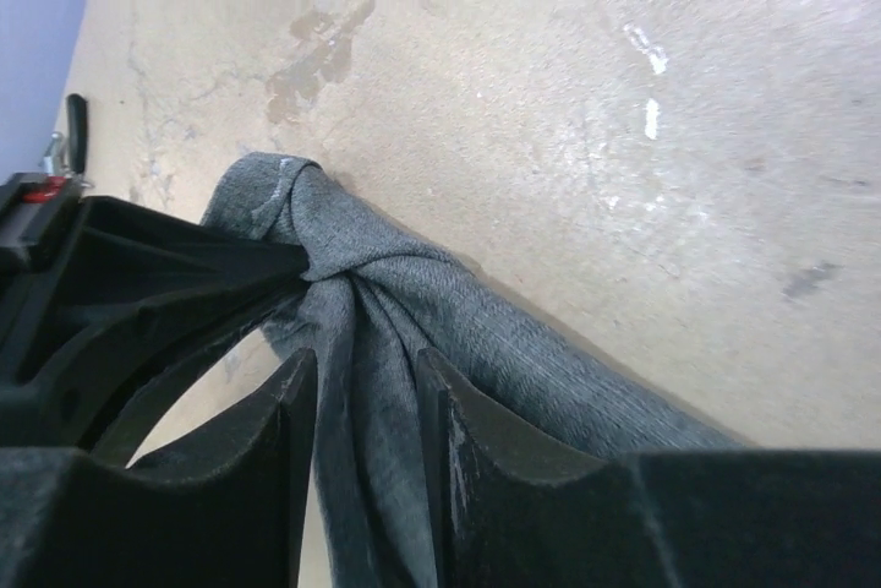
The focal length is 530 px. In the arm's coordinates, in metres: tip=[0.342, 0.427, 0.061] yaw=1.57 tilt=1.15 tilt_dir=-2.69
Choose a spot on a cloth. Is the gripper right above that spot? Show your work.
Cloth: at (393, 303)
Spot straight below the gripper: (453, 353)
Offset right in the picture ≈ -0.015 m
Offset up in the picture ≈ 0.017 m
Picture right, in the arm's axes = (cos(yaw), sin(yaw)) = (cos(1.57), sin(1.57)) = (0.001, 1.000)
Picture up, in the arm's axes = (-sin(yaw), cos(yaw)) = (-1.000, 0.001)
Move = offset right · picture right + offset up · picture up = -0.015 · (0.001, 1.000) + 0.017 · (-1.000, 0.001) = (-0.017, -0.015) m
Target = tip + move = (0.342, 0.427) + (-0.017, -0.015) = (0.325, 0.412) m
Distance to move = √((-0.017)² + (-0.015)²) = 0.023 m
Lined up (within 0.02 m)? 0.023 ≥ 0.02, so no
